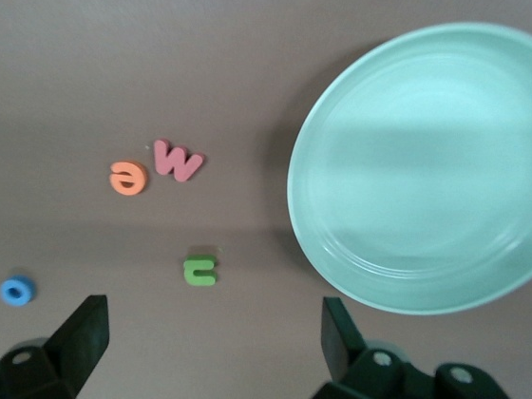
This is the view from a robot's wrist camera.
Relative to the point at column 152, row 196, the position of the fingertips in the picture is lower.
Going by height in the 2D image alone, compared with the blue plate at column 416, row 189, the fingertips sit lower.
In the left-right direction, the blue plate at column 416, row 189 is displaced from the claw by 5.4 inches to the right.
